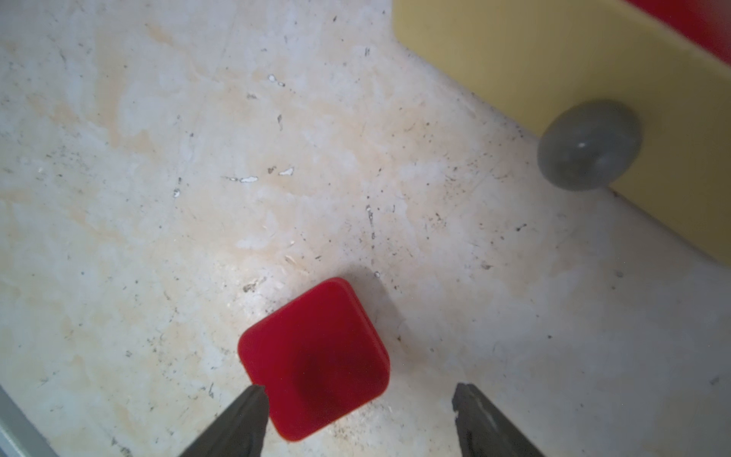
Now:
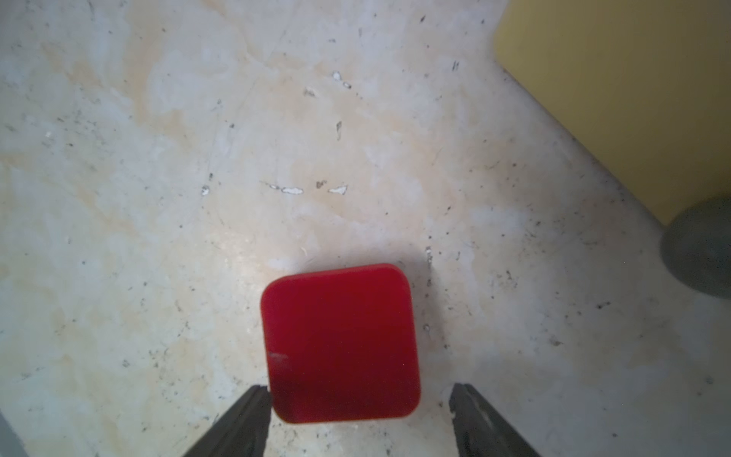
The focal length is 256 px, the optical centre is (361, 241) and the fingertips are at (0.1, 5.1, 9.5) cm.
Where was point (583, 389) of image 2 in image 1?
[516, 302]
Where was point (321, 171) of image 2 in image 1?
[271, 159]
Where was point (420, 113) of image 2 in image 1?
[344, 96]
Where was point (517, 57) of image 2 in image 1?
[410, 34]
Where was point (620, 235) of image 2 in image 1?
[524, 166]
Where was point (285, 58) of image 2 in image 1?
[227, 71]
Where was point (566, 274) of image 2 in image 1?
[486, 207]
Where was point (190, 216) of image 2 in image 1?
[167, 217]
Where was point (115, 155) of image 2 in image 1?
[98, 177]
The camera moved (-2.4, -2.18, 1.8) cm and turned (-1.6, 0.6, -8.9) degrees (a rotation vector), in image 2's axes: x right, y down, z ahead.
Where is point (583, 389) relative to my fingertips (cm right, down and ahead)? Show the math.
Same point in image 1: (516, 302)
Lens distortion: small
Corrected for the turn = (516, 302) rotated by (1.6, -0.6, 8.9) degrees = (501, 317)
Shift in x = 501 − 583 = -82 px
Pixels from centre = 501 − 361 = 140 px
Depth = (focal length × move right − pixels from centre × move ahead) / shift = (256 × (-2.4) − 140 × 1.8) / (-82) = (-614.4 − 252) / (-82) = -866.4 / (-82) = 10.6 cm
Right of the camera ≈ 9.2 cm
Down from the camera ≈ 5.7 cm
Offset = (right, down, depth) − fingertips = (9.2, 5.7, 10.6) − (0.1, 5.1, 9.5) = (9.1, 0.6, 1.1) cm
Would the fingertips close on that exact spot? no
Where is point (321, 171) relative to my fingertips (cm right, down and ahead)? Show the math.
Same point in image 1: (271, 159)
Lens distortion: small
Corrected for the turn = (271, 159) rotated by (1.6, -0.6, 8.9) degrees = (282, 137)
Shift in x = 282 − 321 = -39 px
Pixels from centre = 282 − 361 = -79 px
Depth = (focal length × move right − pixels from centre × move ahead) / shift = (256 × (-2.4) − (-79) × 1.8) / (-39) = (-614.4 − (-142.2)) / (-39) = -472.2 / (-39) = 12.1 cm
Right of the camera ≈ -1.9 cm
Down from the camera ≈ -3.0 cm
Offset = (right, down, depth) − fingertips = (-1.9, -3.0, 12.1) − (0.1, 5.1, 9.5) = (-2.0, -8.1, 2.6) cm
Would the fingertips close on that exact spot? no
